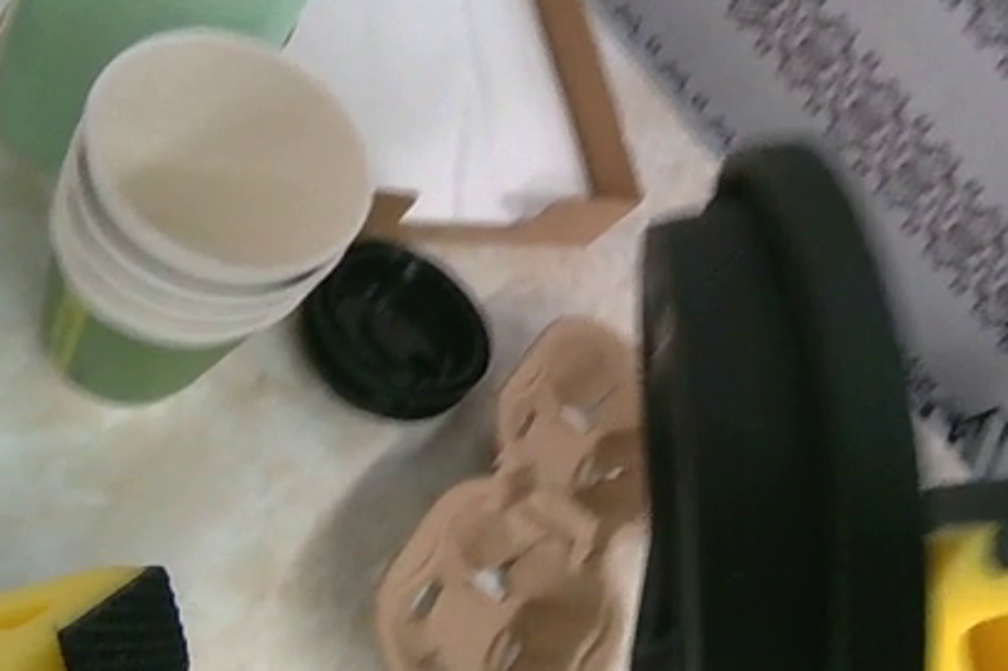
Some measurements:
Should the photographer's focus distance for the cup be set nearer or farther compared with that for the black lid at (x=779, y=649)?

farther

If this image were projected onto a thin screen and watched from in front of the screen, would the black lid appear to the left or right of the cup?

right

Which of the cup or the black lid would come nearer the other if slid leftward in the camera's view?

the black lid

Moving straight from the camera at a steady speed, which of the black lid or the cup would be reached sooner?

the black lid

